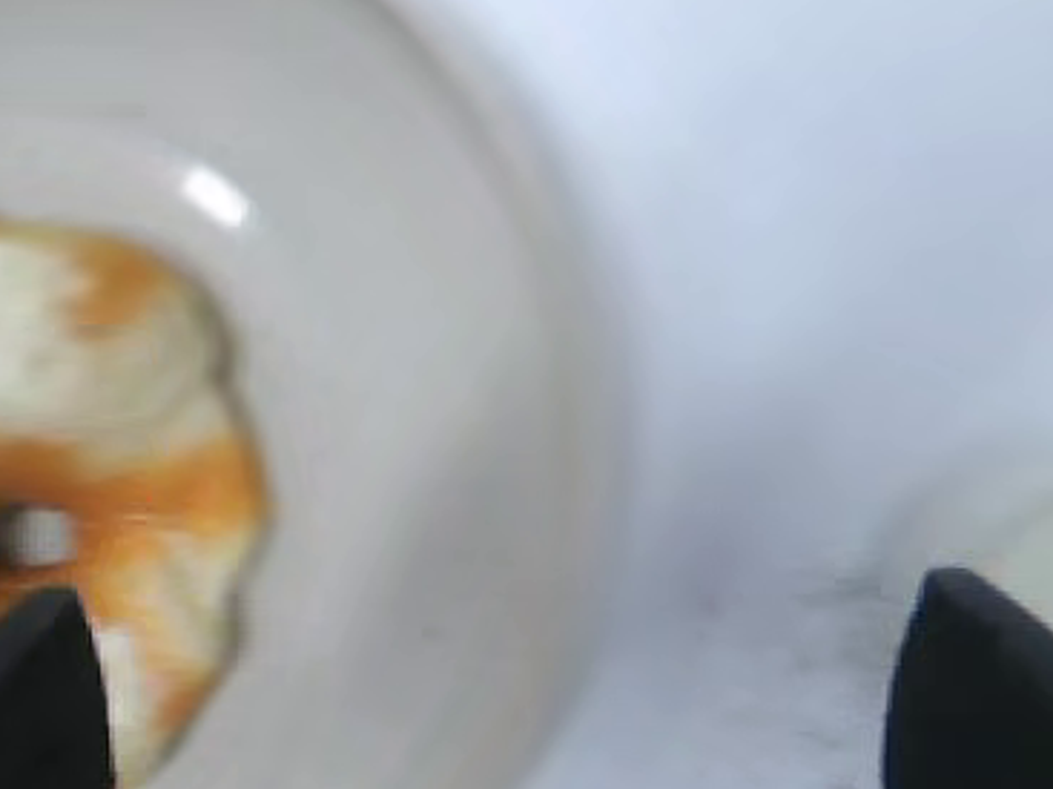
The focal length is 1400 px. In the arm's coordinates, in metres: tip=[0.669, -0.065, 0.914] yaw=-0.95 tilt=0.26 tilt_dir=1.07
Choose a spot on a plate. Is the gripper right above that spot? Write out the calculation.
Plate: at (489, 371)
Spot straight below the gripper: (573, 432)
Error right in the image ≈ -0.013 m
Error up in the image ≈ 0.011 m
Image right, in the arm's axes = (cos(yaw), sin(yaw)) = (cos(-0.95), sin(-0.95)) = (0.582, -0.813)
Image up, in the arm's axes = (-sin(yaw), cos(yaw)) = (0.813, 0.582)
Move = error right × image right + error up × image up = -0.013 × (0.582, -0.813) + 0.011 × (0.813, 0.582) = (0.001, 0.017) m
New position = tip + move = (0.669, -0.065) + (0.001, 0.017) = (0.670, -0.048) m
Distance to move = √(0.001² + 0.017²) = 0.017 m
Lined up (within 0.02 m)? 0.017 < 0.02, so yes
